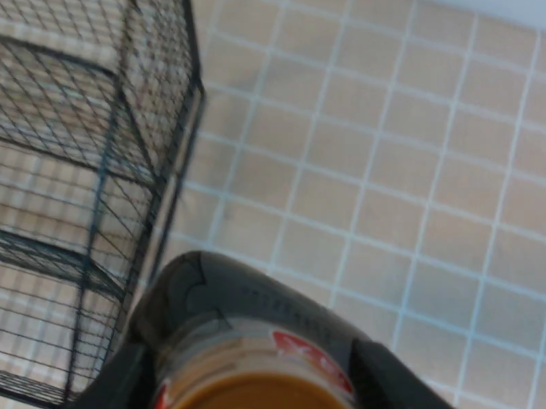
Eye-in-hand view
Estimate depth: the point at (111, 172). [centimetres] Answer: 44.9 cm
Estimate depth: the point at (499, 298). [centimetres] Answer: 45.2 cm
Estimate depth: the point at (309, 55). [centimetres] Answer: 49.7 cm
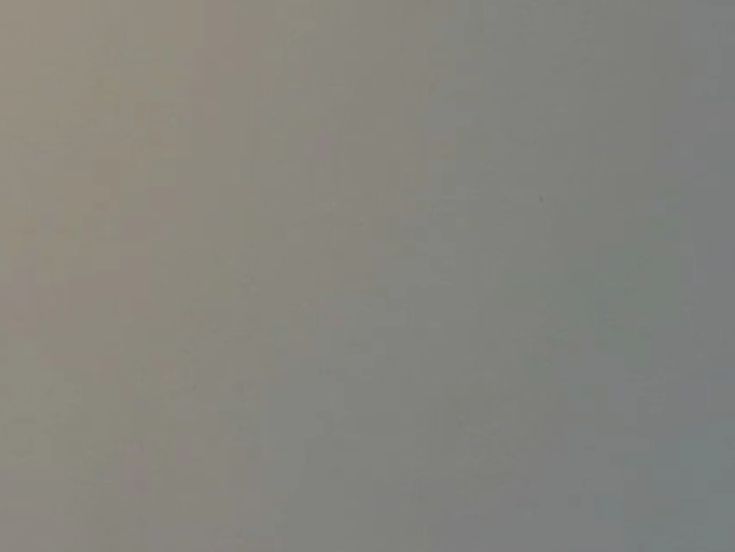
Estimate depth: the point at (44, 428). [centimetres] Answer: 74.6 cm
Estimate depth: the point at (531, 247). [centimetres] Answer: 66.1 cm
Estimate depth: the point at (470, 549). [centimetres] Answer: 67.4 cm
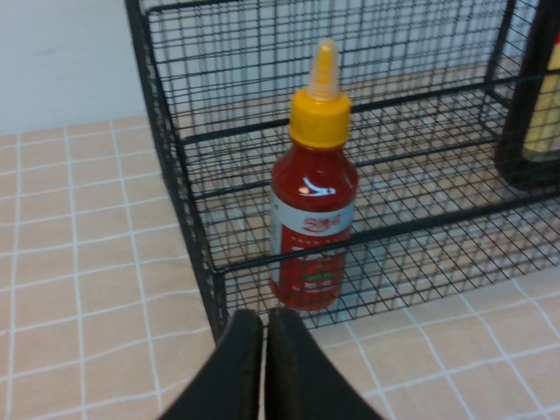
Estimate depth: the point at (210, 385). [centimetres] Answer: 8.2 cm
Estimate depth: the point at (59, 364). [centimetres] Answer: 35.6 cm
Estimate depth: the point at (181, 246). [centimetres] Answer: 44.4 cm
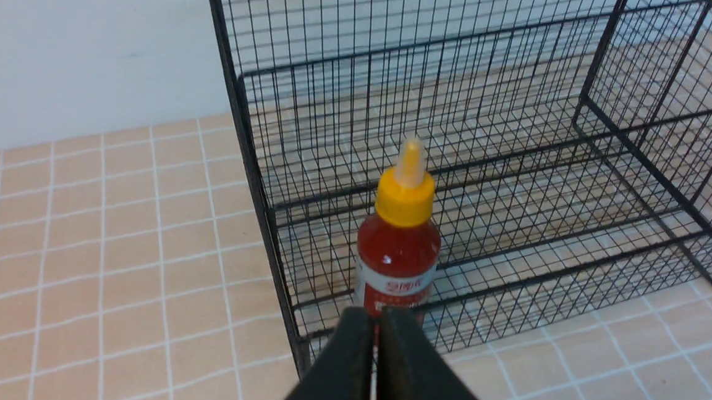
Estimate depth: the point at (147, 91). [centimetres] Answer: 57.1 cm
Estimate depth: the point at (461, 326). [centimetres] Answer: 43.7 cm
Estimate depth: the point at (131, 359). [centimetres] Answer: 41.9 cm
